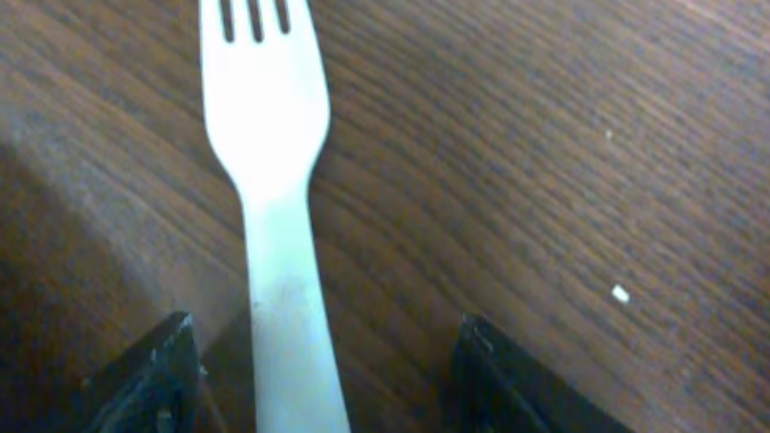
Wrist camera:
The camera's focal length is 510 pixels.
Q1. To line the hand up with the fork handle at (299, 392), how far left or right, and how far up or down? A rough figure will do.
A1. 0 centimetres left, then 1 centimetre down

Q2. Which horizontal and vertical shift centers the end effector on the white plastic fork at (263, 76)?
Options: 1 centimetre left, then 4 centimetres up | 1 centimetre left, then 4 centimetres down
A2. 1 centimetre left, then 4 centimetres up

